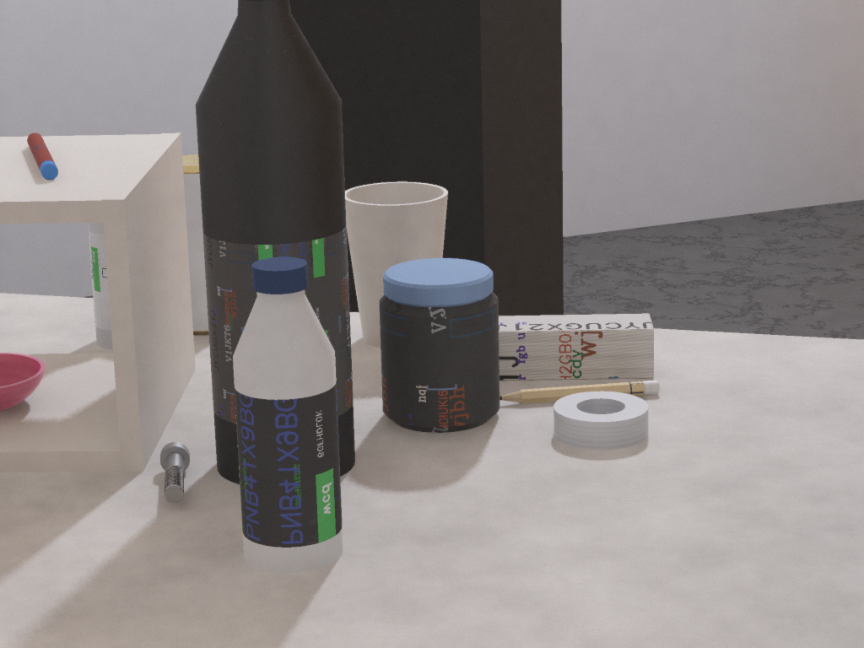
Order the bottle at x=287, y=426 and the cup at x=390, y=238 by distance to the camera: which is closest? bottle
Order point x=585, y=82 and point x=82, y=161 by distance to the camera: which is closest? point x=82, y=161
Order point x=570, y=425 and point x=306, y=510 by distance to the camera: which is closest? point x=306, y=510
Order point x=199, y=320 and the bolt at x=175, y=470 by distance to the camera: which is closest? bolt at x=175, y=470
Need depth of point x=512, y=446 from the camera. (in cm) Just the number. 128
